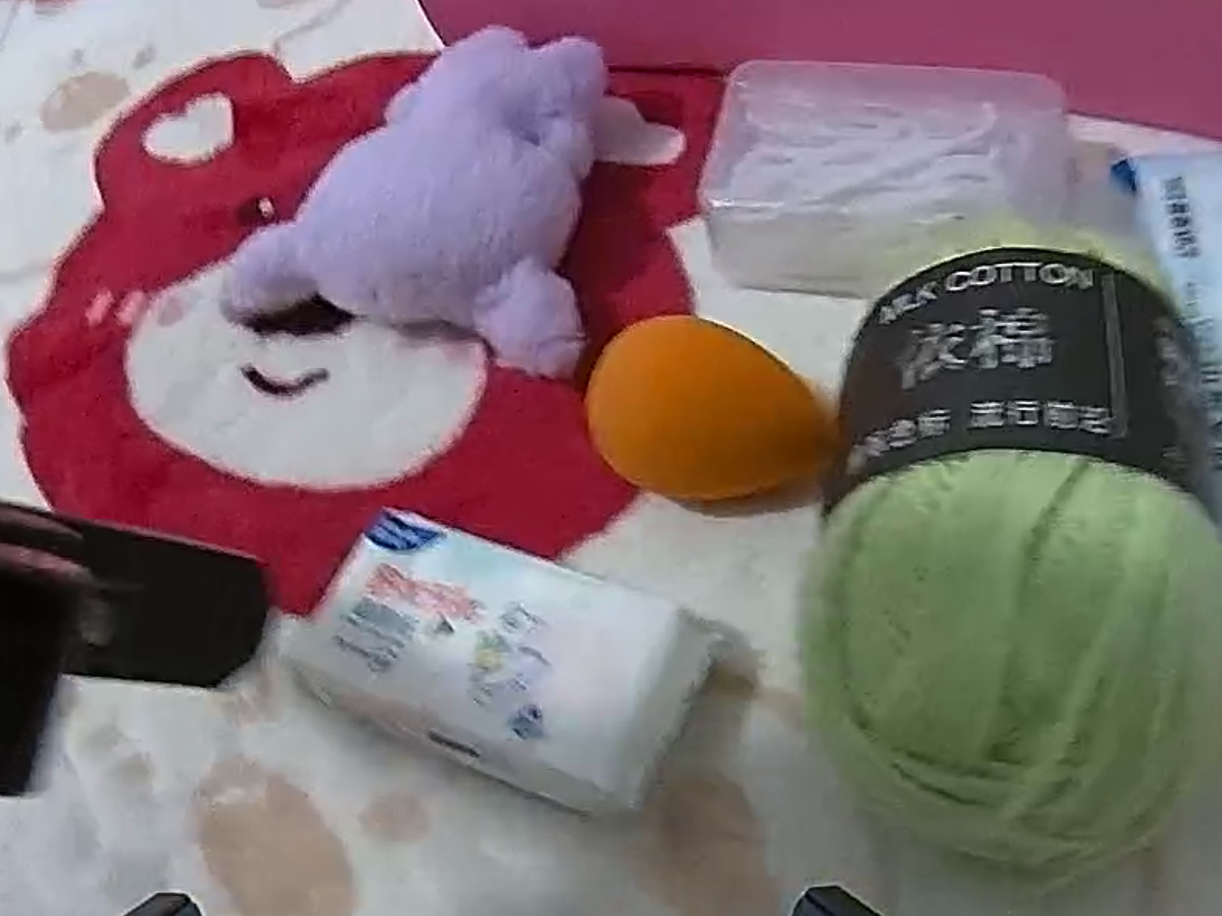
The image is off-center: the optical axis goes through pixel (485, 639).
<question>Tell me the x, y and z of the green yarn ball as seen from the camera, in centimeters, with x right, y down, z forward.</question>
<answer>(8.1, -0.7, 16.5)</answer>
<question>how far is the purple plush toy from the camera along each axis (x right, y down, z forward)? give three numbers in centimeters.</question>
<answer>(-1.6, -11.4, 29.0)</answer>
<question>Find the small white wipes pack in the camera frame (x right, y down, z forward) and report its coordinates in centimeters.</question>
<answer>(0.1, 0.9, 23.9)</answer>
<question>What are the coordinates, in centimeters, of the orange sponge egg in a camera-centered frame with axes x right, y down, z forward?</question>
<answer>(4.4, -4.8, 24.9)</answer>
